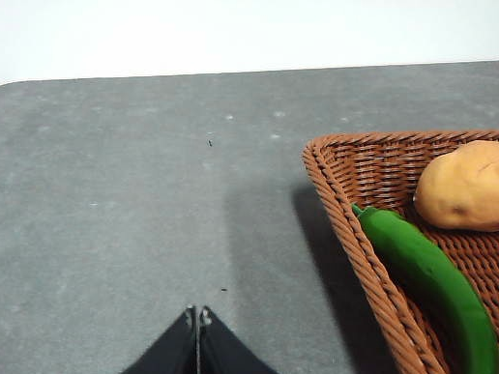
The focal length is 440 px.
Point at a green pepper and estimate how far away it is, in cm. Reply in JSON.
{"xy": [437, 284], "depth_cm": 25.2}
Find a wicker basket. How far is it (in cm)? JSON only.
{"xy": [343, 214], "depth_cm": 26.7}
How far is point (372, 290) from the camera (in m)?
0.214
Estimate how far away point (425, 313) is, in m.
0.265
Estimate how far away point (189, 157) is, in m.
0.482
